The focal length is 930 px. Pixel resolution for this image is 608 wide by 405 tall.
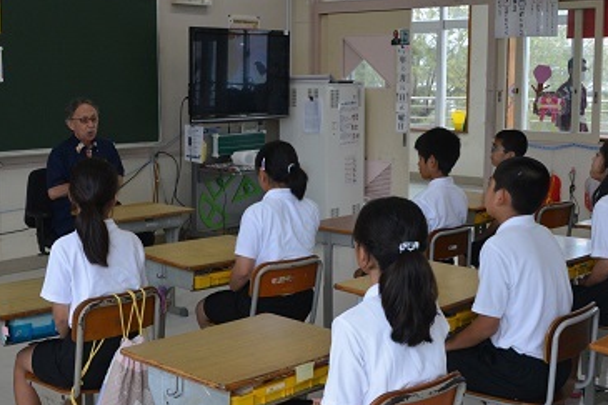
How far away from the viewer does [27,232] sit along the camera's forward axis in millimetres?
6686

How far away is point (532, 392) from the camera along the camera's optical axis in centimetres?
294

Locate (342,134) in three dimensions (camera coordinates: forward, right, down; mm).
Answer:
(8224, 336, -603)

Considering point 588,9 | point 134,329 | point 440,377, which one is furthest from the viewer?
point 588,9

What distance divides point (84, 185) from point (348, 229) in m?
1.80

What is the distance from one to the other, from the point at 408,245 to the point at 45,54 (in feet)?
16.2

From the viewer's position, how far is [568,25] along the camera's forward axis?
24.0 feet

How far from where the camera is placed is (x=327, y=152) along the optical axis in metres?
8.11

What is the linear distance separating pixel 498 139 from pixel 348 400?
3.34m

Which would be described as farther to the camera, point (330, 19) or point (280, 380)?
point (330, 19)

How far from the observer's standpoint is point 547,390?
2.94m

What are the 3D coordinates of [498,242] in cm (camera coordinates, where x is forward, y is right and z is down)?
(292, 60, 12)

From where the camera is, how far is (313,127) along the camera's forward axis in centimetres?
818

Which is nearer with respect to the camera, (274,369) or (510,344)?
(274,369)

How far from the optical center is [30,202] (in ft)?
16.8

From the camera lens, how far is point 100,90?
6.94 meters

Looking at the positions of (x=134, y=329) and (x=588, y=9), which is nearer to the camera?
(x=134, y=329)

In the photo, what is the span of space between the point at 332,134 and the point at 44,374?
17.6ft

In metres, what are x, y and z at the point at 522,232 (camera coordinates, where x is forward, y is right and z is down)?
(2.95, 0.68, 0.09)

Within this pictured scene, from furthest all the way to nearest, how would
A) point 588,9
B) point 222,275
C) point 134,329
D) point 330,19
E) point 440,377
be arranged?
point 330,19 → point 588,9 → point 222,275 → point 134,329 → point 440,377

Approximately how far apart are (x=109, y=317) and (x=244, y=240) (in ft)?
3.01

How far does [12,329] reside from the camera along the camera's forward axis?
298 cm

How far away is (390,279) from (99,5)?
17.4ft
